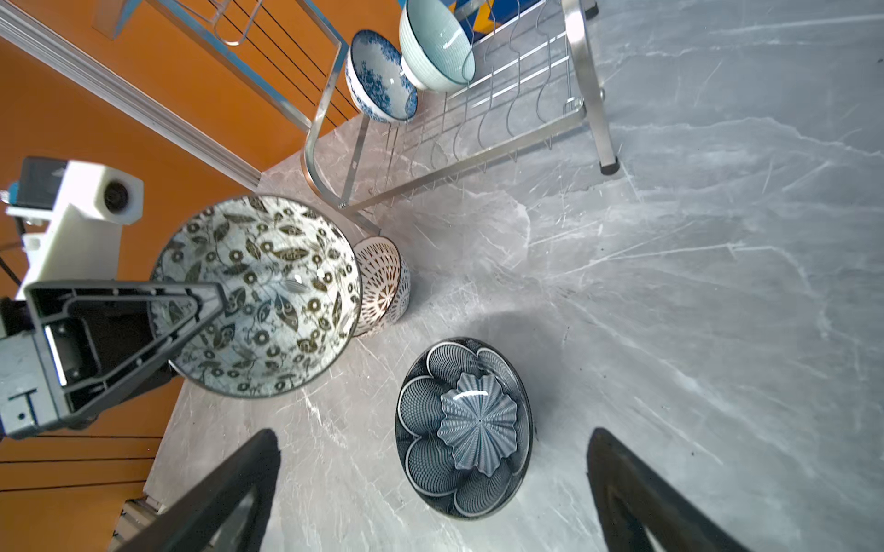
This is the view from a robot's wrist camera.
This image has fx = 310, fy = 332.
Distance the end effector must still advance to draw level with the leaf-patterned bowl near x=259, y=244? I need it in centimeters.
13.8
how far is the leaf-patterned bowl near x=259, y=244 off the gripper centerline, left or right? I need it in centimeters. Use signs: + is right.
-12.3
